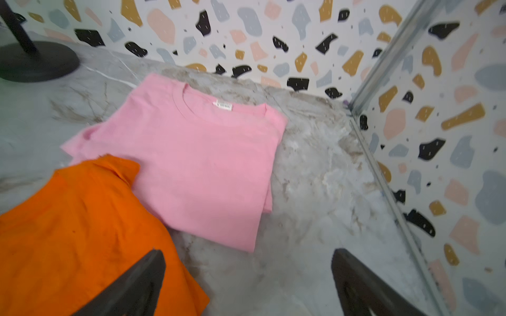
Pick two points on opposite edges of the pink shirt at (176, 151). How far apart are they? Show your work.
Physical size ≈ 25.6 cm
Endpoints: (94, 125), (270, 182)
Size in the image = sqrt((270 - 94)^2 + (182 - 125)^2) = 185 px
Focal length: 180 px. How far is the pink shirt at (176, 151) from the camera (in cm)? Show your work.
Distance = focal length * physical size / size in the image = 180 * 25.6 / 185 = 24.9 cm
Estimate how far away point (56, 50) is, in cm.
32.9
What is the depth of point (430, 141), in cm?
30.7
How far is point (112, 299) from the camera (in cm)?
6.2
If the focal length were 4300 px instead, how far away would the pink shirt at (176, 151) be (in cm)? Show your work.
Distance = focal length * physical size / size in the image = 4300 * 25.6 / 185 = 595.0 cm
